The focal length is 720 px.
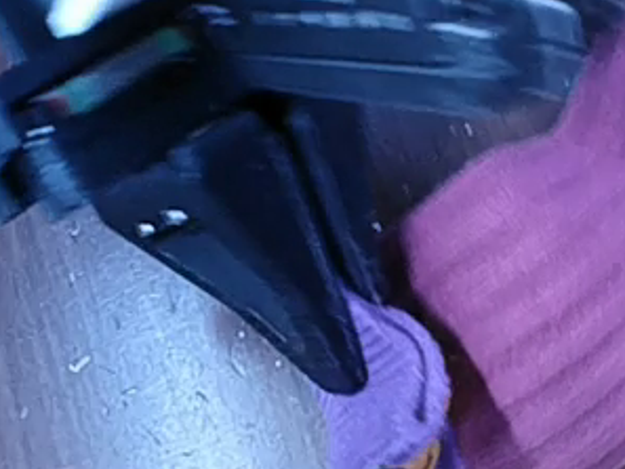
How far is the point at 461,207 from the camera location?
0.187 m

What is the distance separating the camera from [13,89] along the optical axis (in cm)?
11.4

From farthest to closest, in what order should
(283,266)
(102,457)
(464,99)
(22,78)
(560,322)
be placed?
(102,457) > (560,322) > (283,266) > (22,78) > (464,99)

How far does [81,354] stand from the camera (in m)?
0.221

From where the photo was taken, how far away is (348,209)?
0.159 meters

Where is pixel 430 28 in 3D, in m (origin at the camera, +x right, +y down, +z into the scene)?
(0.014, -0.024, 0.082)

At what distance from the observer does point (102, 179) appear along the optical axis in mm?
122

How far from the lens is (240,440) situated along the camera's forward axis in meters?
0.196

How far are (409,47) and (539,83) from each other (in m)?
0.018

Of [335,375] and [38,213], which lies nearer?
[335,375]

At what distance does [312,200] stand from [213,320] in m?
0.073

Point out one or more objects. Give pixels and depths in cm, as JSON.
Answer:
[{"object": "cuff", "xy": [394, 404], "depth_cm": 16.3}]

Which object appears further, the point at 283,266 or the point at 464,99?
the point at 283,266

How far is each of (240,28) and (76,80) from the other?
0.031 metres

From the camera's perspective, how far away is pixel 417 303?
0.607 feet

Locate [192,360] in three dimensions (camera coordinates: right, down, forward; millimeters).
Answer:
(-35, 38, 210)

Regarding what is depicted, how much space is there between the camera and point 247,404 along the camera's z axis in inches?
7.88
